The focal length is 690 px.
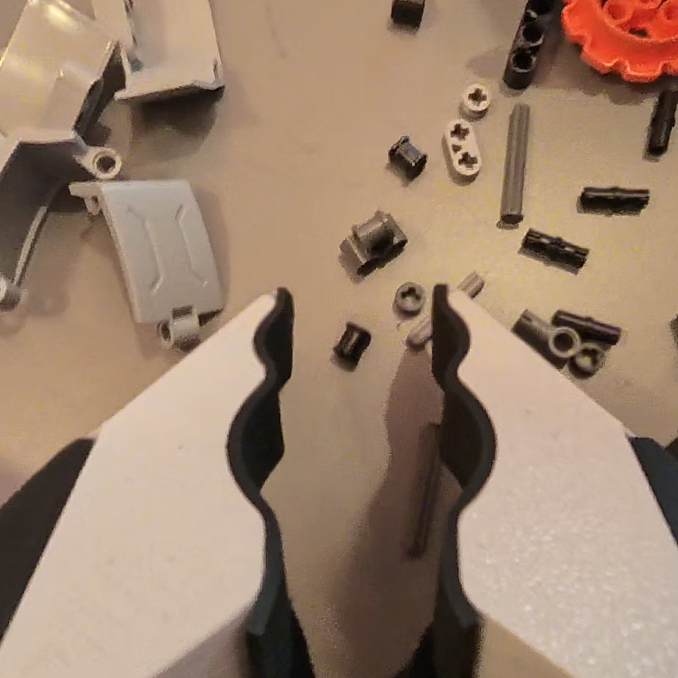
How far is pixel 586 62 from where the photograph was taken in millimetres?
185

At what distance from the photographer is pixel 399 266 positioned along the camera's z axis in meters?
0.176

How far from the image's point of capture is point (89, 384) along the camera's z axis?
175mm

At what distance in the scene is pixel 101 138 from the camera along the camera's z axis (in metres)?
0.189

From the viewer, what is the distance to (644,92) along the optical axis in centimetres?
18.2
